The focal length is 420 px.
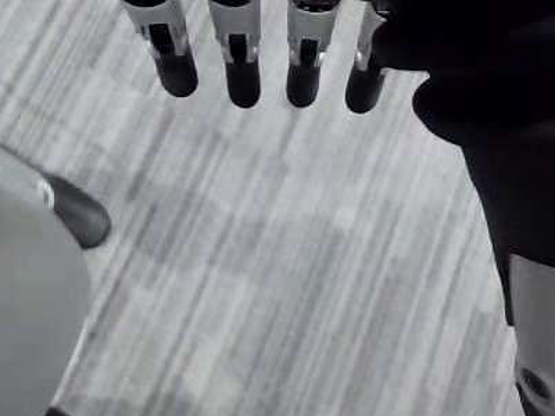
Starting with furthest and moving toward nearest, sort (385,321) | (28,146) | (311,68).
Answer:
(385,321)
(28,146)
(311,68)

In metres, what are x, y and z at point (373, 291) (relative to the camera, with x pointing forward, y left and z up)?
(0.671, -0.152, -0.132)

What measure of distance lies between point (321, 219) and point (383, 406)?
0.304 m

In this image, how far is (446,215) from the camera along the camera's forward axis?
2.334 ft

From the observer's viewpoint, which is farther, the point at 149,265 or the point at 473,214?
the point at 473,214

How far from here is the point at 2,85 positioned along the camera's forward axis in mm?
537

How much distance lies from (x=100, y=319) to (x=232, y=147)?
0.975 feet

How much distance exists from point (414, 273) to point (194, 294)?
0.351m

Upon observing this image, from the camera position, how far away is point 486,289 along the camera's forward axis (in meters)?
0.723

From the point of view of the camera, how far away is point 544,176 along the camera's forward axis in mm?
70

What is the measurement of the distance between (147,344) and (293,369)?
0.700 feet

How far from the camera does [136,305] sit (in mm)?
584

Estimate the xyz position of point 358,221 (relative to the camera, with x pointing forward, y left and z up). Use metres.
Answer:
(0.671, -0.130, -0.020)

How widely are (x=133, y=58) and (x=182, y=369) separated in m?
0.438

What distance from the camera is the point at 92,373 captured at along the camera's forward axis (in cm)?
56.0

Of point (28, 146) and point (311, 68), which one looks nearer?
point (311, 68)

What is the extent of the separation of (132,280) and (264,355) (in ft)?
0.713

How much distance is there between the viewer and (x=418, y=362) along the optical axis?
683 millimetres

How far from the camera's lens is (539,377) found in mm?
104

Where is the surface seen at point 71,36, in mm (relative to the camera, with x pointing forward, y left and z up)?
(561, 278, 232)

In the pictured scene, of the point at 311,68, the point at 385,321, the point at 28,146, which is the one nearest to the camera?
the point at 311,68

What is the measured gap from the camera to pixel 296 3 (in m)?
0.129
